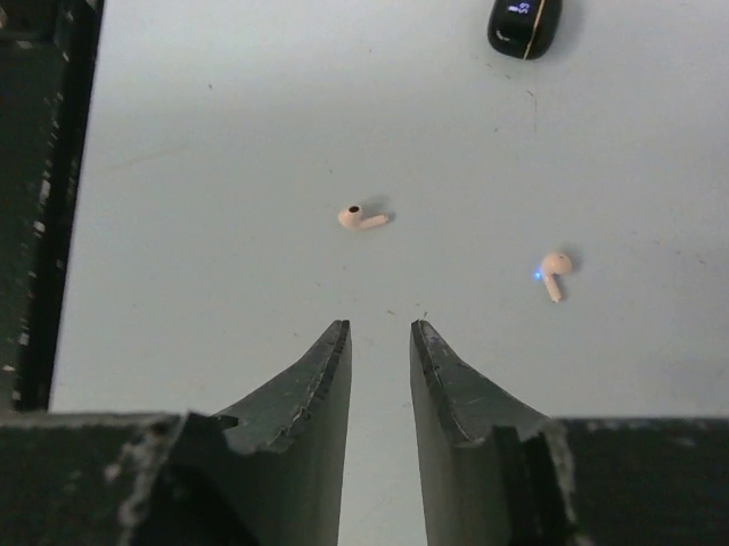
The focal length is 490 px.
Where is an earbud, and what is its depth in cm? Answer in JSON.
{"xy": [557, 266], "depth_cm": 30.9}
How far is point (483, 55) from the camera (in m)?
0.34
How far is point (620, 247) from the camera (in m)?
0.32
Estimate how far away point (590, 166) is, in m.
0.33
